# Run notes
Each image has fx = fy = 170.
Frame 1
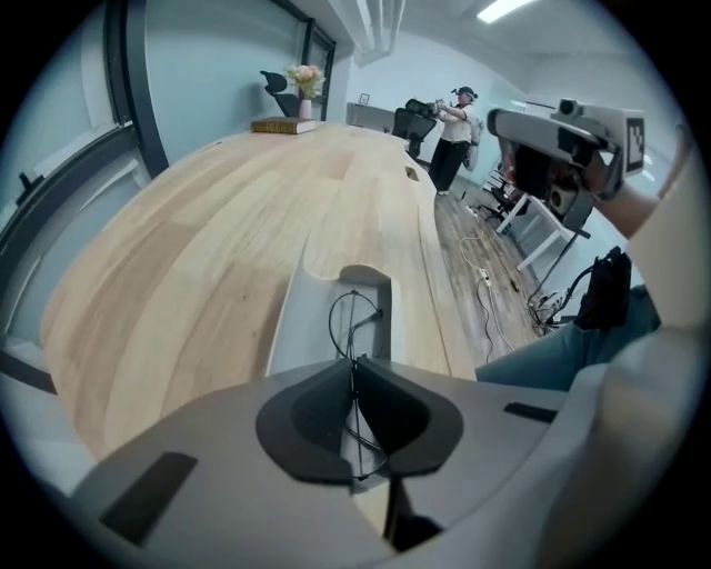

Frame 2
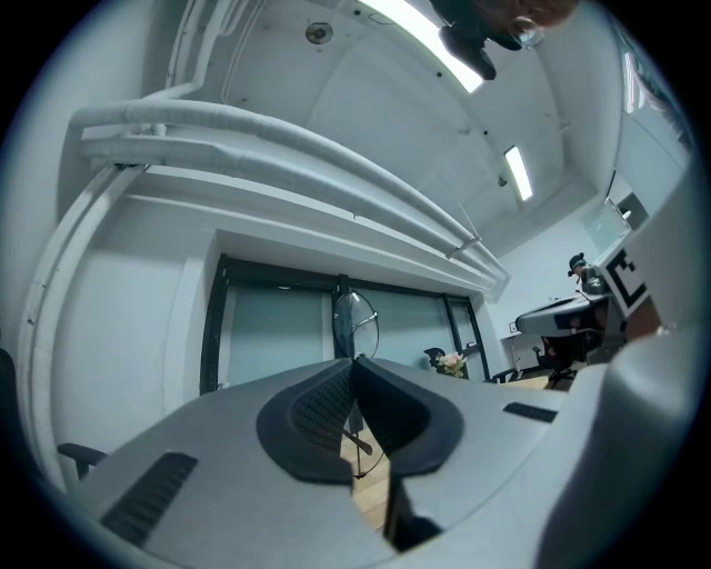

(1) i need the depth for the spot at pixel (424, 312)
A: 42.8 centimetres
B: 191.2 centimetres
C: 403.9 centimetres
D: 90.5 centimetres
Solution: B
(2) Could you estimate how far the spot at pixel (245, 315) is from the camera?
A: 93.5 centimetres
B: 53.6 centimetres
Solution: A
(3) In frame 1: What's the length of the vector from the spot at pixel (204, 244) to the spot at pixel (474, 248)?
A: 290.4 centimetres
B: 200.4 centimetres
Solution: B
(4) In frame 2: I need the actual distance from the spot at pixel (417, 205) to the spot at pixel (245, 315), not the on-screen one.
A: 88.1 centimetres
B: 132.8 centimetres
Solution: B
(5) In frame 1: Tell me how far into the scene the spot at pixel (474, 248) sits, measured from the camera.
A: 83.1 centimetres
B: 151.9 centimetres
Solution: B
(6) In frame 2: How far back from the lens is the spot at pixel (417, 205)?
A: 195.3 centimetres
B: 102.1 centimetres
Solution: B
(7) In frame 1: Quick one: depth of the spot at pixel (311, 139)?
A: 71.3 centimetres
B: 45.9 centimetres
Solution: B
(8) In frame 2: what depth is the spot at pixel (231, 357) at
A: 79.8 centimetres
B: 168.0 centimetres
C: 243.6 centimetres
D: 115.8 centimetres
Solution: A
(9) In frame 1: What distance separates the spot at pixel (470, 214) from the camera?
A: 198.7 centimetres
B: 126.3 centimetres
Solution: A
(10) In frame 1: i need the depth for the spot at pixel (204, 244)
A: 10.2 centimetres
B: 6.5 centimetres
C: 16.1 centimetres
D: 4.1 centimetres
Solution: C
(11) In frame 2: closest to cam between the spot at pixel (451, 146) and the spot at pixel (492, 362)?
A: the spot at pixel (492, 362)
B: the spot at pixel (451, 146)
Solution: B
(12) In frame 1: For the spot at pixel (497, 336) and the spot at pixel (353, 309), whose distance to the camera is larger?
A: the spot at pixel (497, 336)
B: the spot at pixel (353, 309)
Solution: A
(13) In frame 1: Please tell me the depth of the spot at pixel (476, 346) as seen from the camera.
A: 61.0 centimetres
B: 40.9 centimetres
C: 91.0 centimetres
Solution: C
